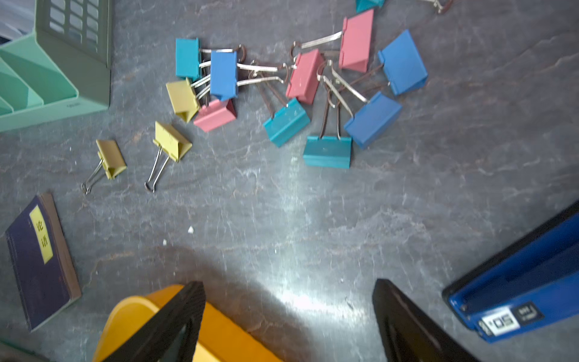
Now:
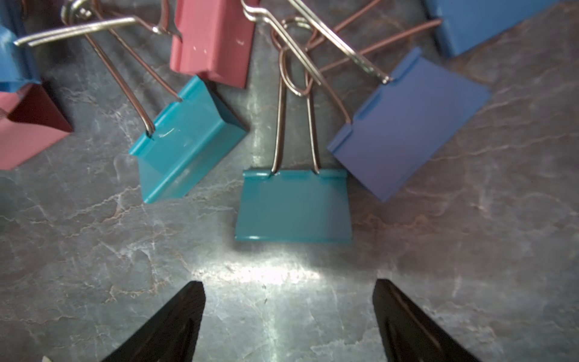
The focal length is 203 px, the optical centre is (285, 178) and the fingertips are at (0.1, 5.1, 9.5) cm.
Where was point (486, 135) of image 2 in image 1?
[414, 127]
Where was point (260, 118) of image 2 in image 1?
[316, 116]
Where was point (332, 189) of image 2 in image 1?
[344, 143]
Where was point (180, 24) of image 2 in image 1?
[291, 79]
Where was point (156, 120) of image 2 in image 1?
[275, 113]
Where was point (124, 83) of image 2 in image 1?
[265, 99]
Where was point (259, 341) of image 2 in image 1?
[302, 224]
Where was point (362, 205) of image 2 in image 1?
[359, 156]
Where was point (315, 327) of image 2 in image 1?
[332, 218]
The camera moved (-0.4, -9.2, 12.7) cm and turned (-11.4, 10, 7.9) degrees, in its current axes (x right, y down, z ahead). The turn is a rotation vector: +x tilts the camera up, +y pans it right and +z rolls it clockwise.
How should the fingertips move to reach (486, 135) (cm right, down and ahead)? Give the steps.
In image 1: (414, 127)
Lens distortion: small
Corrected for the turn = (414, 127) rotated by (11.4, -10, -7.9) degrees = (366, 73)
Disparity in x = 366 − 486 = -120 px
Pixels from centre = 366 − 285 = 81 px
Depth = (focal length × move right − pixels from centre × move ahead) / disparity = (203 × (-0.4) − 81 × 12.7) / (-120) = (-81.2 − 1028.7) / (-120) = -1109.9 / (-120) = 9.2 cm
Right of the camera ≈ 9.2 cm
Down from the camera ≈ -1.8 cm
Offset = (right, down, depth) − fingertips = (9.2, -1.8, 9.2) − (0.1, 5.1, 9.5) = (9.1, -6.9, -0.3) cm
Between the fingers? no
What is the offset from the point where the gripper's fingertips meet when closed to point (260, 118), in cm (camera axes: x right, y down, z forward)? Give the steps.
In image 1: (316, 116)
Lens distortion: small, but non-square pixels can throw off triangulation
Estimated depth ≈ 10.5 cm
Right of the camera ≈ -1.3 cm
Down from the camera ≈ -2.9 cm
Offset = (right, down, depth) − fingertips = (-1.3, -2.9, 10.5) − (0.1, 5.1, 9.5) = (-1.4, -8.0, 1.0) cm
Between the fingers? no
